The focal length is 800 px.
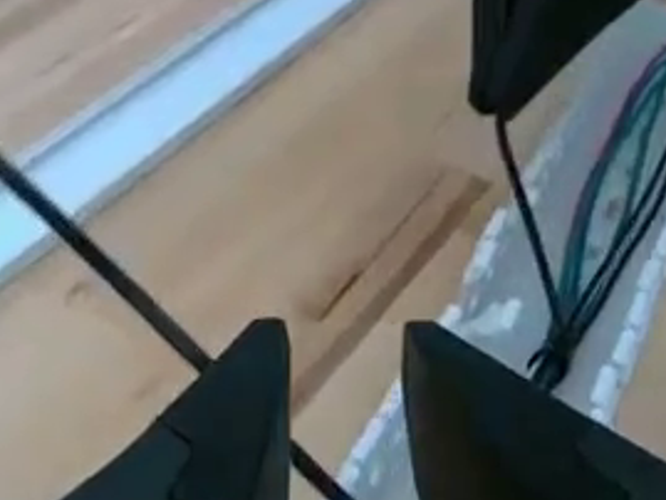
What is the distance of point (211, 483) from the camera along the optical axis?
0.063 m

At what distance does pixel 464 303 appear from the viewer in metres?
0.292

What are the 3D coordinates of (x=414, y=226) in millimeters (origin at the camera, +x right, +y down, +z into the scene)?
(32, -9, 320)

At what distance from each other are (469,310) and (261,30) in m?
0.212

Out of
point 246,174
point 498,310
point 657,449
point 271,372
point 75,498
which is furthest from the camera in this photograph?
point 246,174

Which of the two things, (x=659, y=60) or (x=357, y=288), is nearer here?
(x=357, y=288)

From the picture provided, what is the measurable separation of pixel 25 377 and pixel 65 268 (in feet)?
0.170

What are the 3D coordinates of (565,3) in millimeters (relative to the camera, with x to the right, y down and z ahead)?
(70, -74, 243)

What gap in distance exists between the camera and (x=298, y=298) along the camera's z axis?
0.973ft

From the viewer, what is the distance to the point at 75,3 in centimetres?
46.2

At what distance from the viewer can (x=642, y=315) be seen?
0.284 metres

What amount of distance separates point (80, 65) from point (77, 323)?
17.9 centimetres

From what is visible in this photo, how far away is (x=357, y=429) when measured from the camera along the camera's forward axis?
0.259 meters

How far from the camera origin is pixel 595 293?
292 mm

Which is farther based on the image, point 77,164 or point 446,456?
point 77,164

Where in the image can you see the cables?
(644, 137)

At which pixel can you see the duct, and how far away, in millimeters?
[493, 298], 293 millimeters

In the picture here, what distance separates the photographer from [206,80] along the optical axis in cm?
39.6

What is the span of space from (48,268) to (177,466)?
10.56 inches
